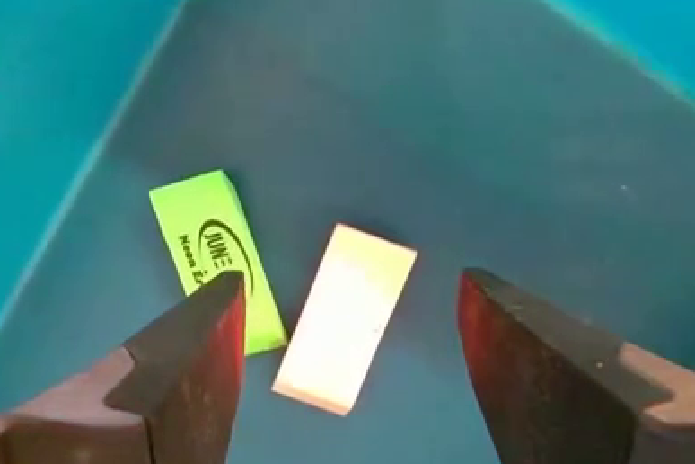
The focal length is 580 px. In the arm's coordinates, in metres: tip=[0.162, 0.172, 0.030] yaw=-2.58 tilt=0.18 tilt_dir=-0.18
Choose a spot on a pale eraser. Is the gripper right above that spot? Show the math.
Pale eraser: at (345, 321)
Where the gripper would land: (365, 237)
Gap right in the image: about -0.004 m
Gap up in the image: about -0.022 m
Image right, in the arm's axes = (cos(yaw), sin(yaw)) = (cos(-2.58), sin(-2.58)) = (-0.846, -0.533)
Image up, in the arm's axes = (-sin(yaw), cos(yaw)) = (0.533, -0.846)
Move = gap right * image right + gap up * image up = -0.004 * (-0.846, -0.533) + (-0.022) * (0.533, -0.846) = (-0.008, 0.021) m
Goal = tip + move = (0.162, 0.172) + (-0.008, 0.021) = (0.154, 0.193) m
Distance to move = sqrt((-0.008)^2 + 0.021^2) = 0.022 m
Lined up (within 0.02 m)? 0.022 >= 0.02, so no
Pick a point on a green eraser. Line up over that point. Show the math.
Green eraser: at (207, 250)
Where the gripper would land: (365, 237)
Gap right in the image: about -0.039 m
Gap up in the image: about -0.004 m
Image right, in the arm's axes = (cos(yaw), sin(yaw)) = (cos(-2.58), sin(-2.58)) = (-0.846, -0.533)
Image up, in the arm's axes = (-sin(yaw), cos(yaw)) = (0.533, -0.846)
Move = gap right * image right + gap up * image up = -0.039 * (-0.846, -0.533) + (-0.004) * (0.533, -0.846) = (0.031, 0.024) m
Goal = tip + move = (0.162, 0.172) + (0.031, 0.024) = (0.193, 0.196) m
Distance to move = sqrt(0.031^2 + 0.024^2) = 0.039 m
Lined up already (within 0.02 m)? 0.039 >= 0.02, so no
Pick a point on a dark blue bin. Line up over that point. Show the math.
Dark blue bin: at (580, 139)
Where the gripper would land: (365, 237)
Gap right in the image: about 0.050 m
Gap up in the image: about 0.024 m
Image right, in the arm's axes = (cos(yaw), sin(yaw)) = (cos(-2.58), sin(-2.58)) = (-0.846, -0.533)
Image up, in the arm's axes = (-sin(yaw), cos(yaw)) = (0.533, -0.846)
Move = gap right * image right + gap up * image up = 0.050 * (-0.846, -0.533) + 0.024 * (0.533, -0.846) = (-0.030, -0.047) m
Goal = tip + move = (0.162, 0.172) + (-0.030, -0.047) = (0.132, 0.125) m
Distance to move = sqrt((-0.030)^2 + (-0.047)^2) = 0.056 m
Lined up already (within 0.02 m)? 0.056 >= 0.02, so no
